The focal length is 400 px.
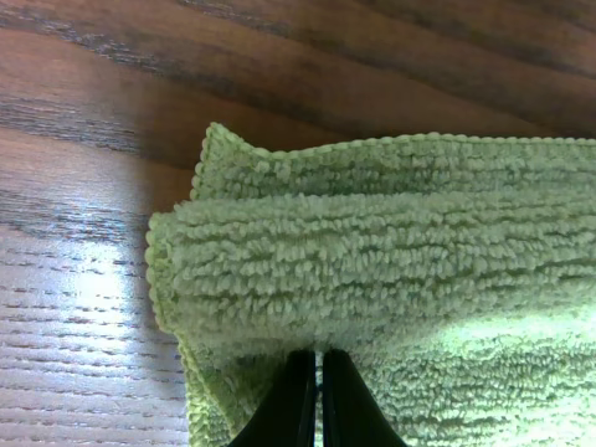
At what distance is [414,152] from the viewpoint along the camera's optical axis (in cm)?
8.1

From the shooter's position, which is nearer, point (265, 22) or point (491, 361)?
point (265, 22)

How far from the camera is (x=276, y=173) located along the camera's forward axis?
79 millimetres

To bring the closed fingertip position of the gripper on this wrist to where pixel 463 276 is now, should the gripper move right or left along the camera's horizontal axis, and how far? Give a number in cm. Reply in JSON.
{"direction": "right", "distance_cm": 3.0}

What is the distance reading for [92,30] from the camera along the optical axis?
7.0 centimetres

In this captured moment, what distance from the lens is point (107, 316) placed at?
87 millimetres

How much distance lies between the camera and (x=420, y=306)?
0.260ft

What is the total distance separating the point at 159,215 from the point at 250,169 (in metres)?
0.019

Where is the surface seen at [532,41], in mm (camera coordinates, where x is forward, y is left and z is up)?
(79, -48, 37)

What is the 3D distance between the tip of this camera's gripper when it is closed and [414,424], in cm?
2.9

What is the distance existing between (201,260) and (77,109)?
0.035m

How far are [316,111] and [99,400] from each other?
81 mm

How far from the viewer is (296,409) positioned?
0.065 meters

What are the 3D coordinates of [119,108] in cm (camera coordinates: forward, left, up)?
(7.5, 3.2, 2.1)

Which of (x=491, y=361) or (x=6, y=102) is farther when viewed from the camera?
(x=491, y=361)

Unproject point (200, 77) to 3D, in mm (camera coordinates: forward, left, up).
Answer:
(74, 18, 27)

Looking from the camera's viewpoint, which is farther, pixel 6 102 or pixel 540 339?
pixel 540 339

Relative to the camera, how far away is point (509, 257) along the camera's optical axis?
80 millimetres

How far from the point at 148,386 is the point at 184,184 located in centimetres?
4.9

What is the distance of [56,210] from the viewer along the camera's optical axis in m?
0.079

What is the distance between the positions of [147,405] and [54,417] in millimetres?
21

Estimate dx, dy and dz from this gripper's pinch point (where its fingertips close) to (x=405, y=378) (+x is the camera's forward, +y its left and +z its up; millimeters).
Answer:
(-2, -22, -2)

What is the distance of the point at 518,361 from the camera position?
9.6cm
